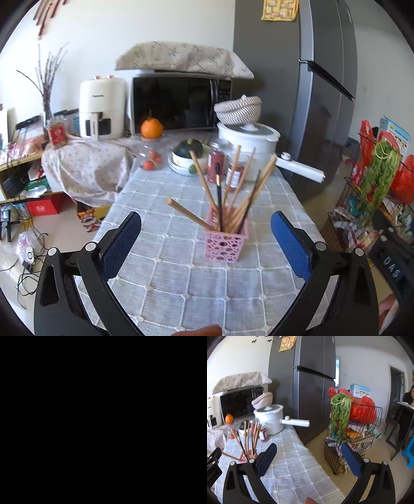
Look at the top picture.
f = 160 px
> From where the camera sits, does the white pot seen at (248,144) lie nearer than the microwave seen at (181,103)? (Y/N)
Y
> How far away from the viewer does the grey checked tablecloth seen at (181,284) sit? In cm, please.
23.9 cm
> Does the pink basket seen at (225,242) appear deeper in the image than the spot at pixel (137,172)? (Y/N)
N
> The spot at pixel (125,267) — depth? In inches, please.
9.8 in
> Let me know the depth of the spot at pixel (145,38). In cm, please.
64.1 cm
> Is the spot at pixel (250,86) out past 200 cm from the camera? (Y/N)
N
